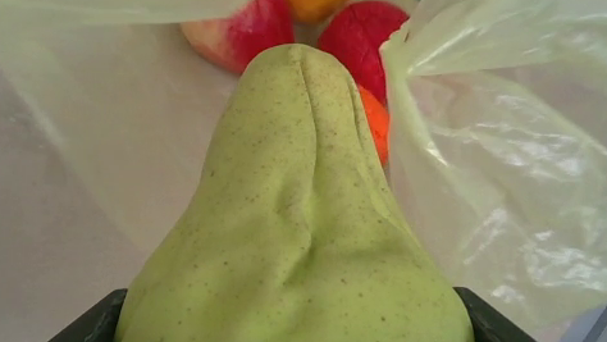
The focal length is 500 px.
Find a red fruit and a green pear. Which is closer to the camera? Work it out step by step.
Red fruit: pixel (260, 26), depth ≈ 27.0 cm
Green pear: pixel (292, 320), depth ≈ 7.0 cm
Comparison: 7.0 < 27.0
Closer: green pear
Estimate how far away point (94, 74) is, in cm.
25.8
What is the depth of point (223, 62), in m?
0.282
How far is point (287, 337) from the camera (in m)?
0.069
